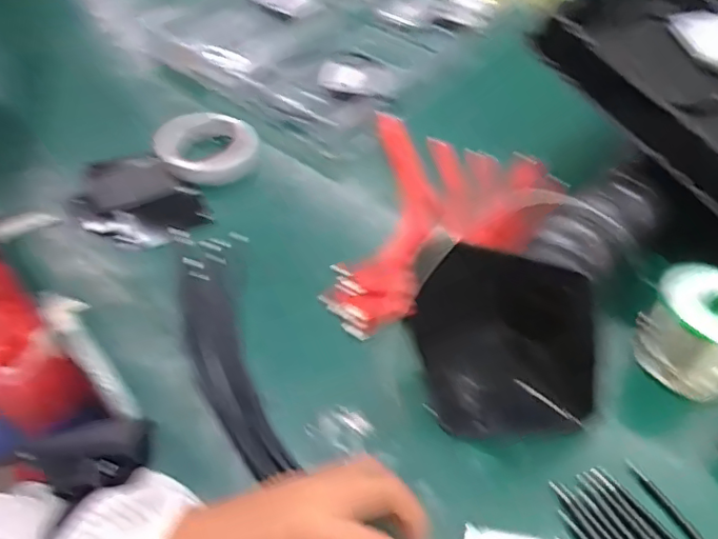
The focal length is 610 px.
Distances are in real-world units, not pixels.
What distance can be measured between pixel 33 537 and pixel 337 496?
178mm

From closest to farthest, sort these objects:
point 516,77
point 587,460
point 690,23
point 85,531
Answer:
1. point 85,531
2. point 587,460
3. point 690,23
4. point 516,77

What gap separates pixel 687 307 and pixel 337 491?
0.923 ft

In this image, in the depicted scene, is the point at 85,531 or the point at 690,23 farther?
the point at 690,23

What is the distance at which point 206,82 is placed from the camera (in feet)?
2.524

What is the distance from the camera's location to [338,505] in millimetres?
345

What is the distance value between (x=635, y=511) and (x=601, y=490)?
0.079ft

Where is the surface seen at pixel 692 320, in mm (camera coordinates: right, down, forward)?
(236, 36, 434)

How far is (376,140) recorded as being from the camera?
0.672 m

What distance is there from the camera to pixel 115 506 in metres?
0.340

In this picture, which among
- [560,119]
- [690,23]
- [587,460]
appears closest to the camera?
[587,460]

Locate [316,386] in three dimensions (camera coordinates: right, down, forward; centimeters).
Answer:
(-3.3, 9.2, 47.8)

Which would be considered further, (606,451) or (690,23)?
(690,23)

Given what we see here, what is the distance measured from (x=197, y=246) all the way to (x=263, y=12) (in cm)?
43.7

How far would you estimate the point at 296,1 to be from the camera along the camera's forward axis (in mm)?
853

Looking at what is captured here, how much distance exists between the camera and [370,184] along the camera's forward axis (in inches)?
25.44

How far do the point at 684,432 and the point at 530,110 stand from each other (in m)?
0.434

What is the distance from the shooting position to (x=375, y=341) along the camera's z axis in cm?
49.8

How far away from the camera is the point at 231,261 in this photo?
0.563 metres

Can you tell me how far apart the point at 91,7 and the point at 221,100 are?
43.9cm

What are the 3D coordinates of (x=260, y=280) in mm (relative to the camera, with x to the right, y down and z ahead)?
(-90, 10, 559)

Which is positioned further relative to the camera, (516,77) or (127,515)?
(516,77)

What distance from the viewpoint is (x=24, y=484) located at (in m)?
0.396
